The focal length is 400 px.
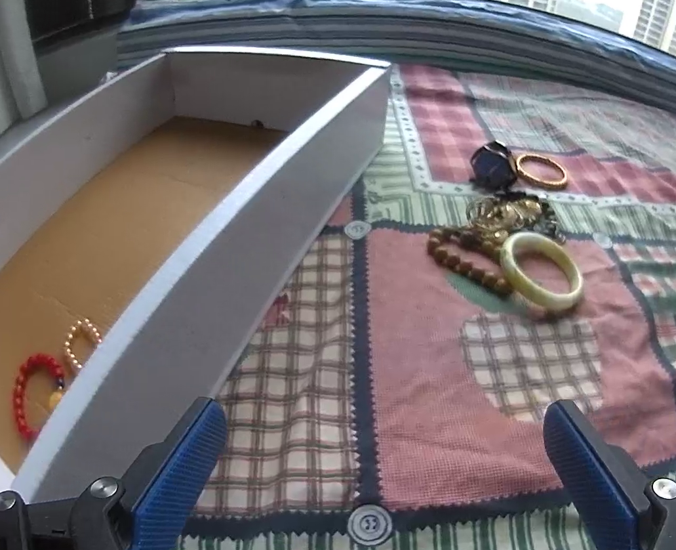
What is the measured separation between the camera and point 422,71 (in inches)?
23.34

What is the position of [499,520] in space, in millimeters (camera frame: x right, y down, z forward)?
(85, 133, 178)

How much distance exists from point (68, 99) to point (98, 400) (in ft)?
2.667

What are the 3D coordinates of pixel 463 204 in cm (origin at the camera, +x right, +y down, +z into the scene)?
(11.9, -6.8, 37.1)

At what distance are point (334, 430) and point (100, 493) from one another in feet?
0.541

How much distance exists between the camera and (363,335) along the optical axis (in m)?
0.268

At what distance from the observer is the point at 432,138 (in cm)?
45.6

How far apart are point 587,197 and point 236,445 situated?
420mm

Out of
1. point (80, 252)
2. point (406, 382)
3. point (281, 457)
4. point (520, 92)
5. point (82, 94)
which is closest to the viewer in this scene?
point (281, 457)

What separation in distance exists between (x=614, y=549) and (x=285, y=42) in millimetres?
731

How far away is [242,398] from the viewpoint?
0.236 metres

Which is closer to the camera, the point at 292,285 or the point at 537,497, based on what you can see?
the point at 537,497

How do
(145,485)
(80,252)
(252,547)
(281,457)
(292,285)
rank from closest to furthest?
(145,485)
(252,547)
(281,457)
(292,285)
(80,252)

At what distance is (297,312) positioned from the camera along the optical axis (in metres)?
0.283

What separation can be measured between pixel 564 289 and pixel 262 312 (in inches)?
9.38

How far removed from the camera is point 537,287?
0.893 ft

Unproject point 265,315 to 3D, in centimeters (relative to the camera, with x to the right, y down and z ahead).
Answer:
(-5.1, 2.8, 28.0)

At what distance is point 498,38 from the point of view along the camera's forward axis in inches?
22.84

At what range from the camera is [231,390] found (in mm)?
240

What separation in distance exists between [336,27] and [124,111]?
377 mm

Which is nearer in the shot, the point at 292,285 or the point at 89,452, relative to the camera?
the point at 89,452

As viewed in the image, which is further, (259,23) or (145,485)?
(259,23)

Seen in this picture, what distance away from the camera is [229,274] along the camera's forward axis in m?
0.220
